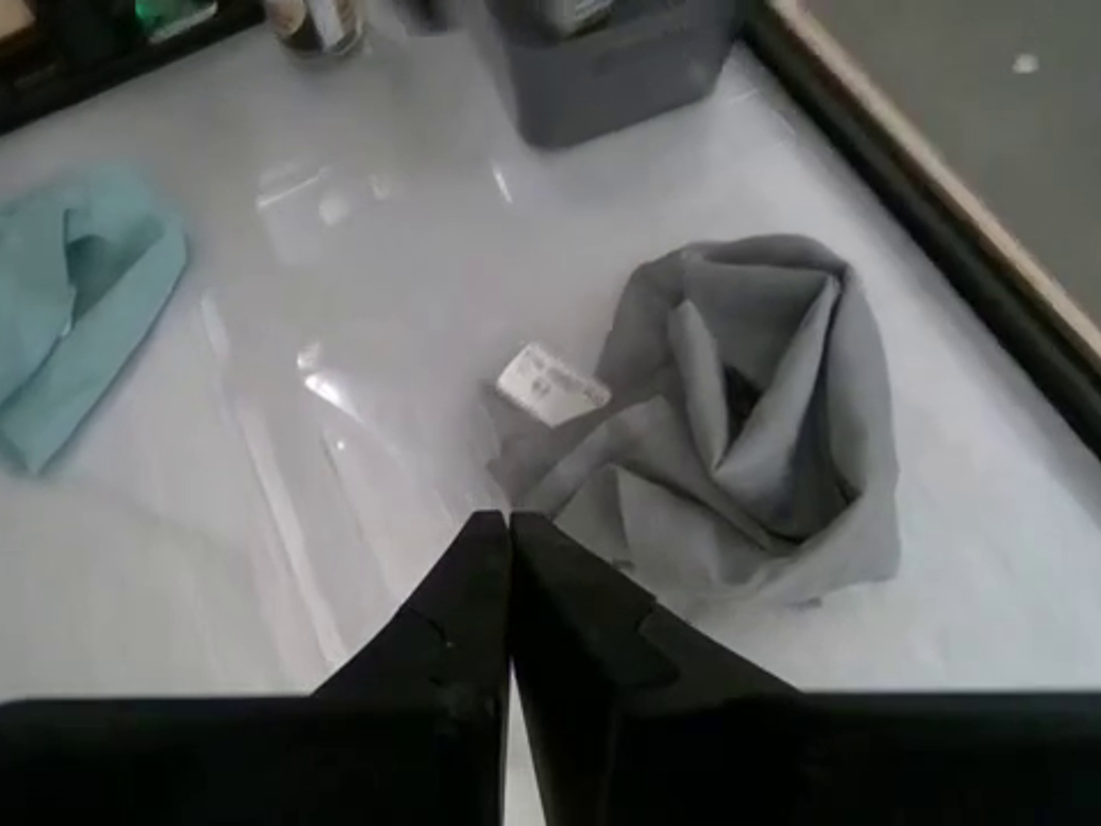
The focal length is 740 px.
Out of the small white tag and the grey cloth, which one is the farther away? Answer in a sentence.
The farther one is the small white tag.

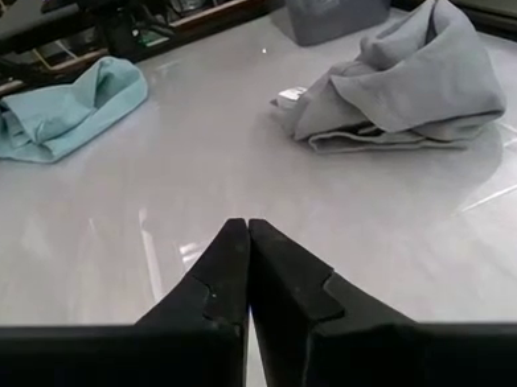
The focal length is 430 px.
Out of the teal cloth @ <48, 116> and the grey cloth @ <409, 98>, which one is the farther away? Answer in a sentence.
The farther one is the teal cloth.

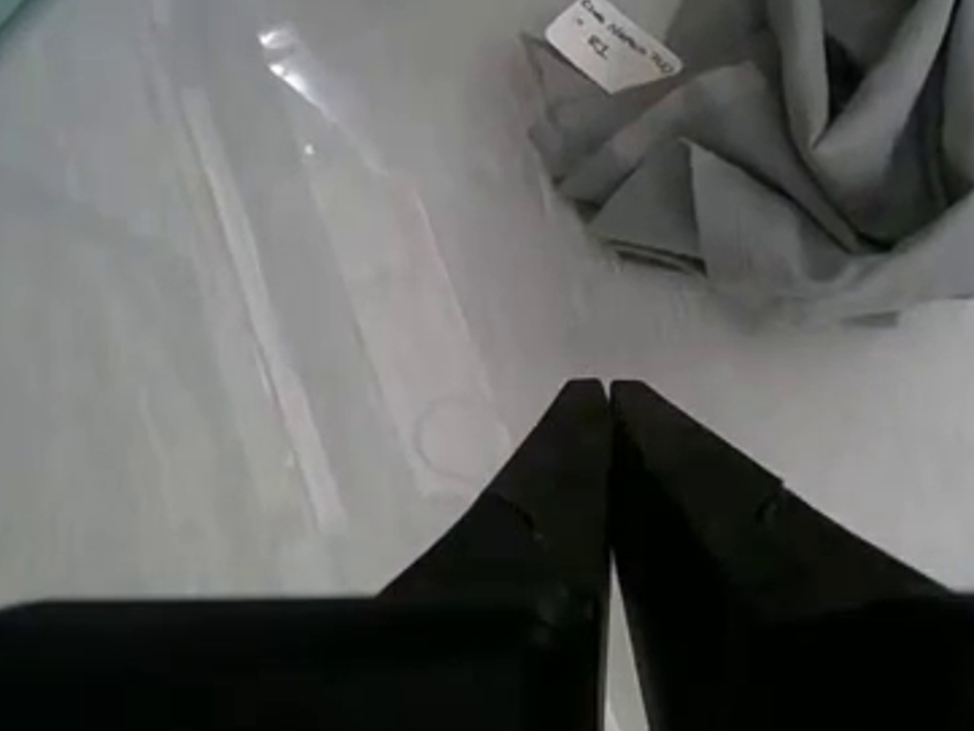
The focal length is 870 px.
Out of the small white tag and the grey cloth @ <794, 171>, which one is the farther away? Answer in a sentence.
The farther one is the small white tag.

